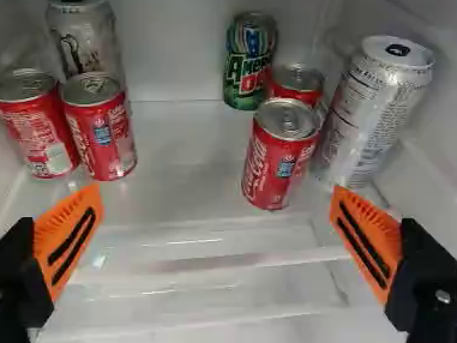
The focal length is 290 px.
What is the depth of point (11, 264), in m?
0.10
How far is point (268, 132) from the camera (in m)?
0.23
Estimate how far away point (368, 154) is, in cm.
26.5
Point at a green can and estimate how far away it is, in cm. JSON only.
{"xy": [248, 61], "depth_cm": 36.0}
